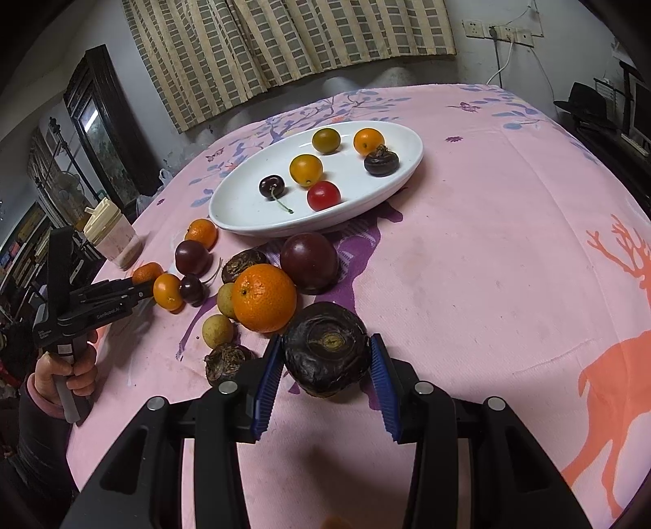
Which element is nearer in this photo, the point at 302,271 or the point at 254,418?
the point at 254,418

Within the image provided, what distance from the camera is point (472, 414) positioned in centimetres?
6.4

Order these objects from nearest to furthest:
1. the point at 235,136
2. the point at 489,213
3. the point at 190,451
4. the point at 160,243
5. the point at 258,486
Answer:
the point at 258,486, the point at 190,451, the point at 489,213, the point at 160,243, the point at 235,136

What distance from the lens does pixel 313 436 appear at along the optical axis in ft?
0.37

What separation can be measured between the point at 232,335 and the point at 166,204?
0.45 metres

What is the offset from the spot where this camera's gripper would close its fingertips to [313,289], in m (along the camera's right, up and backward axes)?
(-0.011, 0.027, -0.053)

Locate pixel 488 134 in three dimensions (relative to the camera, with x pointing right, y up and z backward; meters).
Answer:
(0.219, 0.194, -0.247)

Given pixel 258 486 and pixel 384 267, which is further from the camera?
pixel 384 267

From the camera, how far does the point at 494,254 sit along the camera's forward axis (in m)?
0.15

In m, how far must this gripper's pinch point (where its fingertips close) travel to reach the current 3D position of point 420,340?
0.05

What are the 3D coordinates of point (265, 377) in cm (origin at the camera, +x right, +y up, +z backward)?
(-2.2, -3.6, -8.4)

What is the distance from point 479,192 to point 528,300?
0.385 feet

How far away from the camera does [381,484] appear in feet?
0.28

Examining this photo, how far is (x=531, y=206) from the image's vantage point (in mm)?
156

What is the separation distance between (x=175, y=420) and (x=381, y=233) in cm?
18.3

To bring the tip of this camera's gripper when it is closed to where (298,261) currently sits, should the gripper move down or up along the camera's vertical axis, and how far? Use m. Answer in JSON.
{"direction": "up", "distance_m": 0.047}

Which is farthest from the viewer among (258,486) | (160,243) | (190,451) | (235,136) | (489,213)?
(235,136)

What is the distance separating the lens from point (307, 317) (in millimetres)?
116

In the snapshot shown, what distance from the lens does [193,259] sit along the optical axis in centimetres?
22.8

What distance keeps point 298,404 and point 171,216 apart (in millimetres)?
426

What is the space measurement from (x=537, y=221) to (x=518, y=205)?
0.02 metres

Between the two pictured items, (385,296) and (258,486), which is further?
(385,296)

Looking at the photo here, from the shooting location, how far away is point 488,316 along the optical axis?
12.3 centimetres

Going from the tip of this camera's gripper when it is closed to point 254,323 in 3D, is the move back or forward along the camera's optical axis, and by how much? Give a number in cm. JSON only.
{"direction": "forward", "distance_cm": 2.0}

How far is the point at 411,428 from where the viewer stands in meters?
0.06

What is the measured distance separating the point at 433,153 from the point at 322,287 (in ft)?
0.71

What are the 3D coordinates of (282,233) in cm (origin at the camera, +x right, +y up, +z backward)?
(-3.6, 3.5, -19.8)
